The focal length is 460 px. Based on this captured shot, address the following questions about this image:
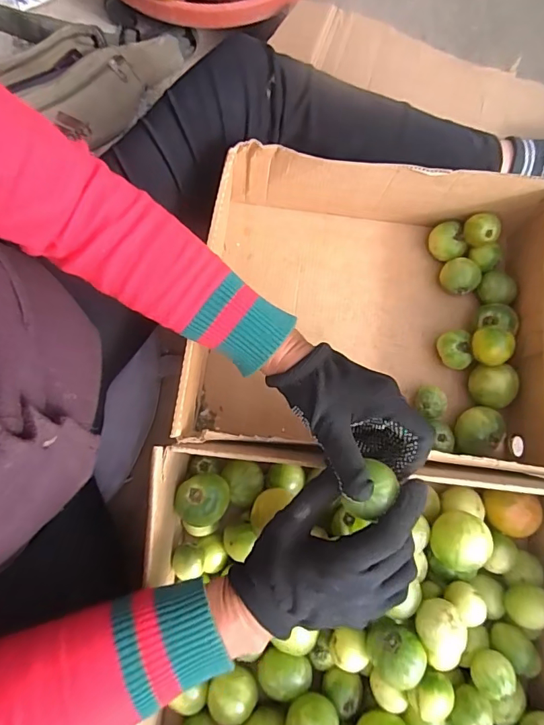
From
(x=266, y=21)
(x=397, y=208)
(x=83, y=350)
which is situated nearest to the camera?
(x=83, y=350)

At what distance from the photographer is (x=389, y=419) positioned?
1.065 ft

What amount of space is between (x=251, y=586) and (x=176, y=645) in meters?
0.059

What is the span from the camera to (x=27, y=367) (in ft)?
1.013

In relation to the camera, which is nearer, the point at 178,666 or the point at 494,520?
the point at 178,666

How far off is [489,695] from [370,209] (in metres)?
0.458

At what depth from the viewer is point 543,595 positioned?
40.3cm

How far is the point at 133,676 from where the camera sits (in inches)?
11.73

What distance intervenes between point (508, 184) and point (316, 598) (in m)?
0.393

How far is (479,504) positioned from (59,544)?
40.0 centimetres

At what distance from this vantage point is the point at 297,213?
1.701 ft

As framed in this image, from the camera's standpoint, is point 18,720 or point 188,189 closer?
point 18,720

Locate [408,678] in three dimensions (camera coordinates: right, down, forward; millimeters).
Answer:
(106, 245, 375)

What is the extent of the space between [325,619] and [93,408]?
0.769 feet

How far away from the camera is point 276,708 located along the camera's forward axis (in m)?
0.419

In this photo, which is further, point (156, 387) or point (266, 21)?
point (266, 21)

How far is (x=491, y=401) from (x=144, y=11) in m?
0.634

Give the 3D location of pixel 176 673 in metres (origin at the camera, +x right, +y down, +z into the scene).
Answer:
(-0.063, 0.203, 0.311)

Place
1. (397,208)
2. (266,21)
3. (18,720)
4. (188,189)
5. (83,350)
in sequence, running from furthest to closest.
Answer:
(266,21) > (397,208) > (188,189) > (83,350) > (18,720)

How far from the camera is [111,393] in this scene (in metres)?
0.479

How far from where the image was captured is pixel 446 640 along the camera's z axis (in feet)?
1.235

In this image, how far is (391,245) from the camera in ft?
1.709

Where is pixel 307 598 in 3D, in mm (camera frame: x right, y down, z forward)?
(23, 152, 307)
